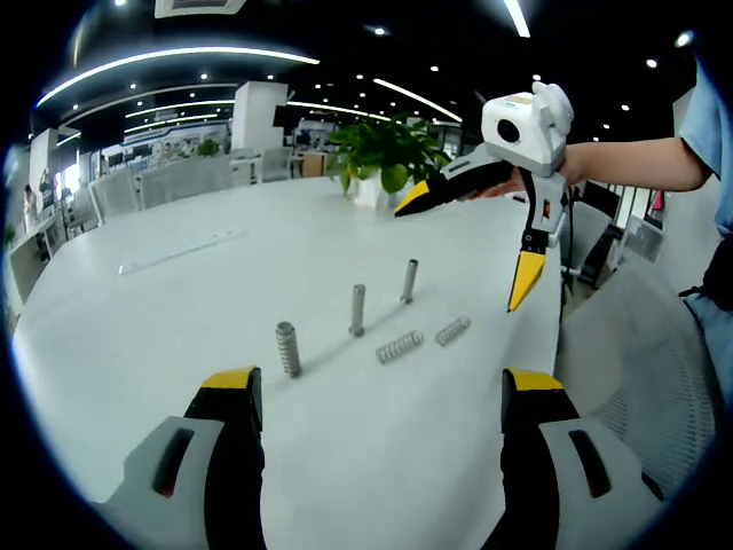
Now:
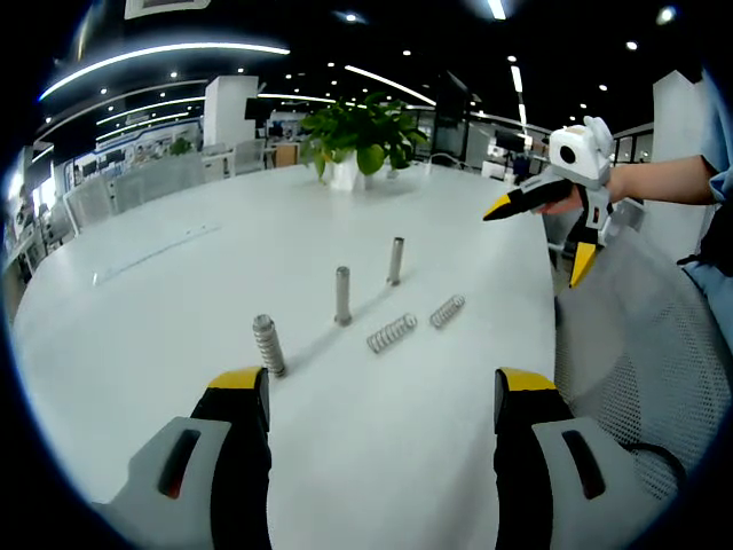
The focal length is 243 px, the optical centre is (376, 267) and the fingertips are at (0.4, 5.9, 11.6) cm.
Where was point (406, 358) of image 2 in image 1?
[412, 371]
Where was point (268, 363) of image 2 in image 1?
[285, 366]
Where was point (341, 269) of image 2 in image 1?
[358, 286]
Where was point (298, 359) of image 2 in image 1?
[311, 364]
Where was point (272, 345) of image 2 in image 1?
[290, 350]
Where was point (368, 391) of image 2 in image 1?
[373, 397]
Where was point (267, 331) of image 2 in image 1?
[288, 337]
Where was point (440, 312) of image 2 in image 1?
[446, 331]
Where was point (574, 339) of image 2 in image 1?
[572, 370]
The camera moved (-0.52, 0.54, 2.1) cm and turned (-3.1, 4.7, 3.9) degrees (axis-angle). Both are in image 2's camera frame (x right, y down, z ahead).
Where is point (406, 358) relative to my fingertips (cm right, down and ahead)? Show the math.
Match in image 1: (412, 371)
Lens distortion: too large to triangulate
Estimated depth ≈ 19.6 cm
Right of the camera ≈ 2.6 cm
Down from the camera ≈ 7.8 cm
From the fingertips = (right, down, depth) − fingertips = (2.6, 7.8, 19.6) − (0.4, 5.9, 11.6) = (2.2, 1.9, 8.0) cm
Between the fingers? no
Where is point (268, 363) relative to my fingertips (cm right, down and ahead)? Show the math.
Match in image 1: (285, 366)
Lens distortion: too large to triangulate
Estimated depth ≈ 15.6 cm
Right of the camera ≈ -8.0 cm
Down from the camera ≈ 7.1 cm
From the fingertips = (right, down, depth) − fingertips = (-8.0, 7.1, 15.6) − (0.4, 5.9, 11.6) = (-8.4, 1.2, 4.0) cm
Between the fingers? no
